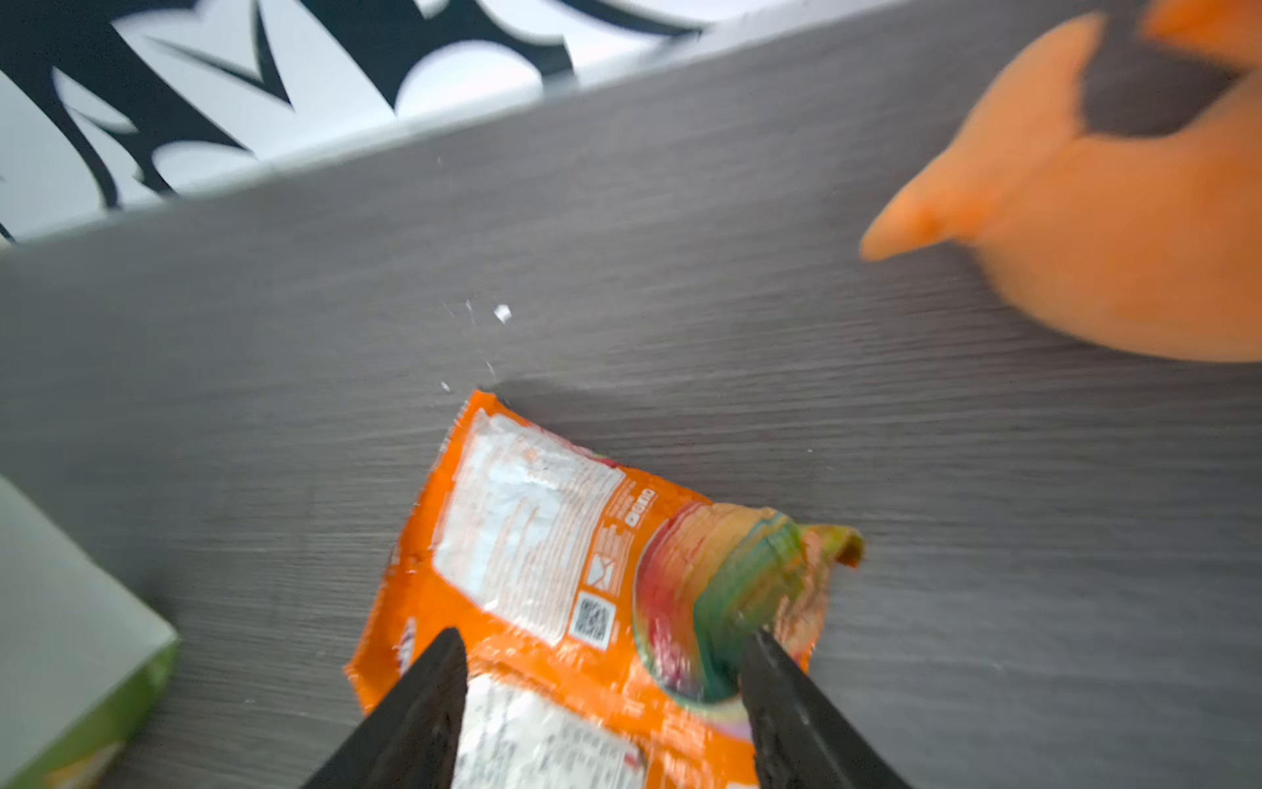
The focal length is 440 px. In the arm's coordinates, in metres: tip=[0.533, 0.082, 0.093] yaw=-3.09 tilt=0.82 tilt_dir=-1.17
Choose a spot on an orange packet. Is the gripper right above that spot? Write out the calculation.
Orange packet: at (580, 567)
Where the gripper would land: (639, 625)
Gap right in the image ~ -0.017 m
Gap up in the image ~ 0.014 m
Image right, in the arm's axes = (cos(yaw), sin(yaw)) = (cos(-3.09), sin(-3.09)) = (-0.999, -0.052)
Image up, in the arm's axes = (-sin(yaw), cos(yaw)) = (0.052, -0.999)
Move = gap right * image right + gap up * image up = -0.017 * (-0.999, -0.052) + 0.014 * (0.052, -0.999) = (0.018, -0.013) m
New position = tip + move = (0.533, 0.082) + (0.018, -0.013) = (0.551, 0.069) m
Length of the move = sqrt(0.018**2 + (-0.013)**2) = 0.022 m
Lined up (within 0.02 m)? 0.022 >= 0.02, so no
